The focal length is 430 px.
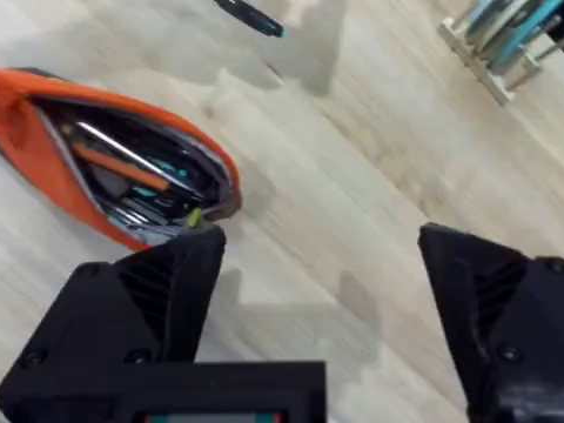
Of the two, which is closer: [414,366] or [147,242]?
[147,242]

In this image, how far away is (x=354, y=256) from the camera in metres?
0.445

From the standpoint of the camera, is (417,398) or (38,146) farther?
(417,398)

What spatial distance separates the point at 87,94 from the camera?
0.325 m

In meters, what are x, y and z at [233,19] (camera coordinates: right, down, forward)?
(-0.051, -0.205, 0.461)

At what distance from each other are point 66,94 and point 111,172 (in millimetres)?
78

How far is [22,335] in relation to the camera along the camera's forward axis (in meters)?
0.383

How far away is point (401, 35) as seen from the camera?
49.7cm

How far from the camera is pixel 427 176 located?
1.559ft

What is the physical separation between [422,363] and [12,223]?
41.1 cm

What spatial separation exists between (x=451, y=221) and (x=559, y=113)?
222 mm

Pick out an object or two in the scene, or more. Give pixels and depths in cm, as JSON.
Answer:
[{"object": "orange pen", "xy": [125, 168], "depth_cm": 37.8}]

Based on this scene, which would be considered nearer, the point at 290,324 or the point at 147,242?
the point at 147,242

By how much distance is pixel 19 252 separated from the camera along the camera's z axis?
1.285 ft

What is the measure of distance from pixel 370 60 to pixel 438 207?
18.5 cm

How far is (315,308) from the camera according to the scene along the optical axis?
430 mm

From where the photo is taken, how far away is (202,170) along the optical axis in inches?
15.80

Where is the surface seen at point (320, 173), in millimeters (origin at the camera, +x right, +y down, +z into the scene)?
(41, -40, 452)
